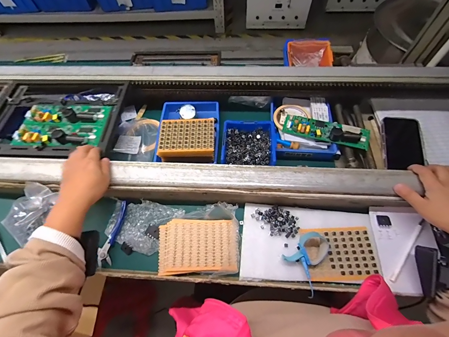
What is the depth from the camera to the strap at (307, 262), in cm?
38.2
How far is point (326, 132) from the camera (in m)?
0.517
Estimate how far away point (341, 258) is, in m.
0.391
